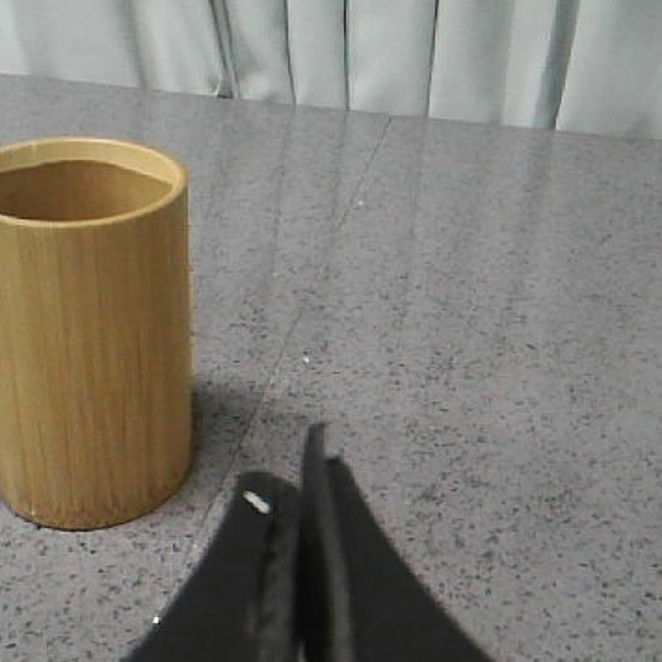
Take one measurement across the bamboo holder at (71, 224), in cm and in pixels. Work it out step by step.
Physical size ≈ 15.0 cm
Opposite edges: (62, 138), (118, 521)
Size in the image = √((118 − 62)² + (521 − 138)²) = 387 px
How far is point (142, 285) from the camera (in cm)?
31.5
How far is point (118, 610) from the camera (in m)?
0.320
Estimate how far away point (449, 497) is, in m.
0.375
